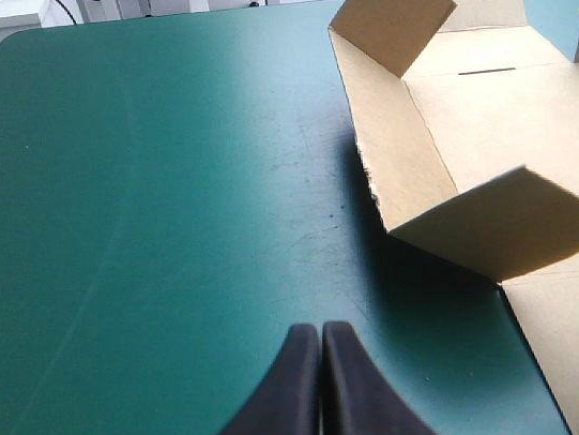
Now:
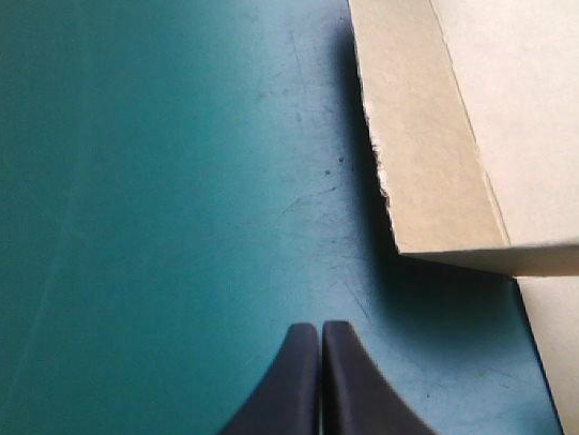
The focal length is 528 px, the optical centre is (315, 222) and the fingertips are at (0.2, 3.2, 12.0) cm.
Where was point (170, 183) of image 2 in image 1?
[197, 226]
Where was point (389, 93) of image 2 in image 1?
[377, 138]
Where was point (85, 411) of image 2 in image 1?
[104, 401]
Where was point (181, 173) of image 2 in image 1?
[206, 218]
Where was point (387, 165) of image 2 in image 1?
[378, 181]
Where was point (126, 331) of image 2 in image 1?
[148, 336]
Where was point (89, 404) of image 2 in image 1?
[108, 395]
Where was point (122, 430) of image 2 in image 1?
[136, 418]
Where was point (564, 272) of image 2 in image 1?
[536, 260]
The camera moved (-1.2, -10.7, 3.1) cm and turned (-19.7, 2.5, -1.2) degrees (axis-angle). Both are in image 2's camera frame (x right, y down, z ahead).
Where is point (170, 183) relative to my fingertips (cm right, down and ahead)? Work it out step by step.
In image 1: (197, 226)
Lens distortion: small
Corrected for the turn = (197, 226) rotated by (19.7, -2.5, 1.2) degrees = (166, 33)
Parallax in y = 33 - 183 = -150 px
Pixels from centre = 33 - 222 = -189 px
Depth = (focal length × move down - pixels from centre × move ahead) / parallax = (528 × (-10.7) - (-189) × 3.1) / (-150) = (-5649.6 - (-585.9)) / (-150) = -5063.7 / (-150) = 33.8 cm
Right of the camera = (x - centre x) × depth / focal length = (170 - 315) × 33.8 / 528 = -9.3 cm
Down from the camera = (y - centre y) × depth / focal length = (183 - 222) × 33.8 / 528 = -2.5 cm
Offset = (right, down, depth) - fingertips = (-9.3, -2.5, 33.8) - (0.2, 3.2, 12.0) = (-9.5, -5.7, 21.8) cm
Would the fingertips close on that exact spot? no
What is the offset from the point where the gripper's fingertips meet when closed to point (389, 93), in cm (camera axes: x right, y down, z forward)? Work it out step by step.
In image 1: (377, 138)
Lens distortion: small
Corrected for the turn = (377, 138) rotated by (19.7, -2.5, 1.2) degrees = (364, -65)
Parallax in y = -65 - 93 = -158 px
Pixels from centre = -65 - 222 = -287 px
Depth = (focal length × move down - pixels from centre × move ahead) / parallax = (528 × (-10.7) - (-287) × 3.1) / (-158) = (-5649.6 - (-889.7)) / (-158) = -4759.9 / (-158) = 30.1 cm
Right of the camera = (x - centre x) × depth / focal length = (389 - 315) × 30.1 / 528 = 4.2 cm
Down from the camera = (y - centre y) × depth / focal length = (93 - 222) × 30.1 / 528 = -7.4 cm
Offset = (right, down, depth) - fingertips = (4.2, -7.4, 30.1) - (0.2, 3.2, 12.0) = (4.0, -10.6, 18.1) cm
Would the fingertips close on that exact spot? no
